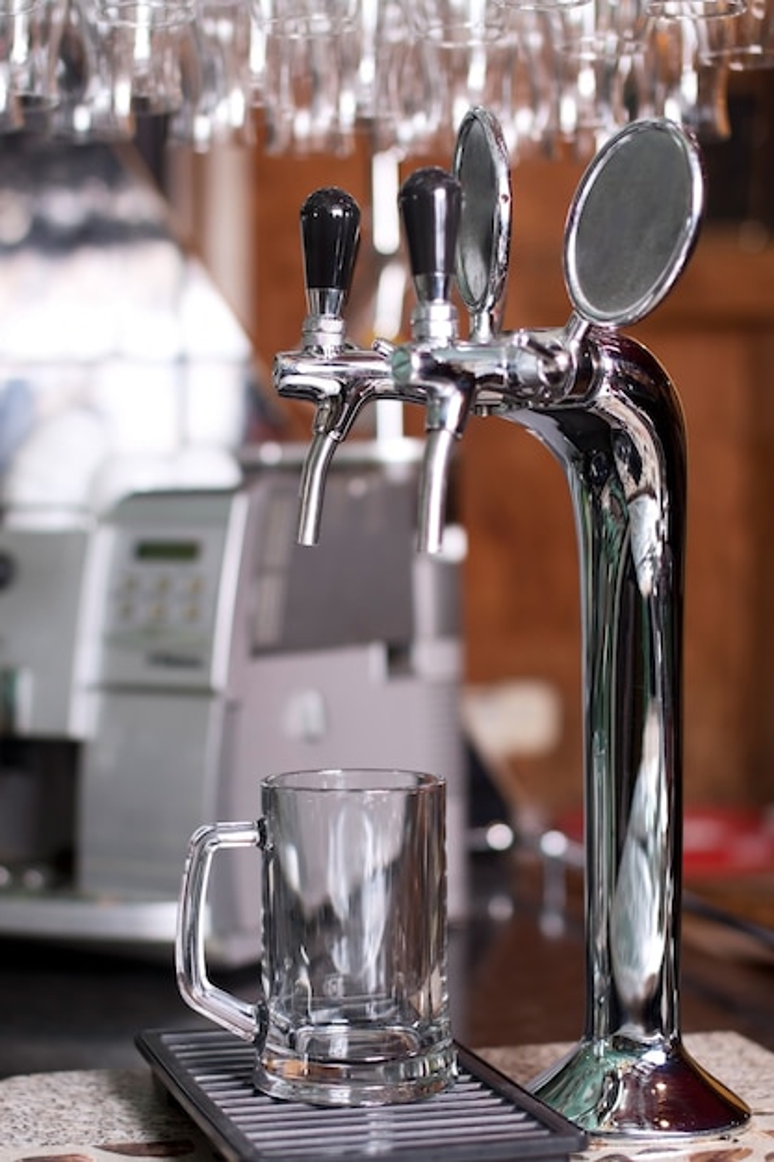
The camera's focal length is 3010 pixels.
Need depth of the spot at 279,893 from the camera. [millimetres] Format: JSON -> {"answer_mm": 1378}
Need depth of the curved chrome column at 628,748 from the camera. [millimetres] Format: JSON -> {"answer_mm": 1441}
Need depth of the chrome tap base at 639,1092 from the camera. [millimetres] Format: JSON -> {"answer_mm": 1433}
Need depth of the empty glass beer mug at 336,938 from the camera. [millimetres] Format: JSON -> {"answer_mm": 1365}
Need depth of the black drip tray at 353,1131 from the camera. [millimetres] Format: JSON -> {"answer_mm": 1324}
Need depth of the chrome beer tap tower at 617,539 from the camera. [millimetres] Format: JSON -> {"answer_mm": 1439}
